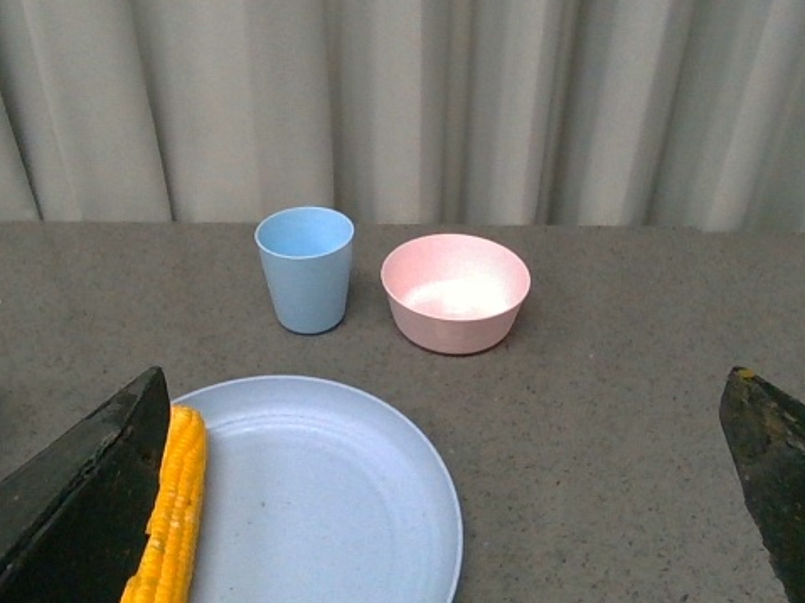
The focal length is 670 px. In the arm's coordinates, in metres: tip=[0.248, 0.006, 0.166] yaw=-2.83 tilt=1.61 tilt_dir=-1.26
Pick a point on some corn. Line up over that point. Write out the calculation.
Corn: at (167, 529)
Where the gripper would land: below the picture
Error right in the picture ≈ -0.123 m
Error up in the picture ≈ 0.154 m
Picture right, in the arm's axes = (cos(yaw), sin(yaw)) = (cos(-2.83), sin(-2.83)) = (-0.952, -0.307)
Picture up, in the arm's axes = (-sin(yaw), cos(yaw)) = (0.307, -0.952)
Move = error right × picture right + error up × picture up = -0.123 × (-0.952, -0.307) + 0.154 × (0.307, -0.952) = (0.164, -0.109) m
Target = tip + move = (0.248, 0.006) + (0.164, -0.109) = (0.412, -0.103) m
Length of the move = √(0.164² + (-0.109)²) = 0.197 m
Lined up already (within 0.02 m)? 0.197 ≥ 0.02, so no
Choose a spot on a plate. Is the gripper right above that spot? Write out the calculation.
Plate: at (317, 506)
Where the gripper would land: below the picture
Error right in the picture ≈ -0.051 m
Error up in the picture ≈ 0.200 m
Picture right, in the arm's axes = (cos(yaw), sin(yaw)) = (cos(-2.83), sin(-2.83)) = (-0.952, -0.307)
Picture up, in the arm's axes = (-sin(yaw), cos(yaw)) = (0.307, -0.952)
Move = error right × picture right + error up × picture up = -0.051 × (-0.952, -0.307) + 0.200 × (0.307, -0.952) = (0.110, -0.175) m
Target = tip + move = (0.248, 0.006) + (0.110, -0.175) = (0.358, -0.169) m
Length of the move = √(0.110² + (-0.175)²) = 0.207 m
Lined up (within 0.02 m)? 0.207 ≥ 0.02, so no
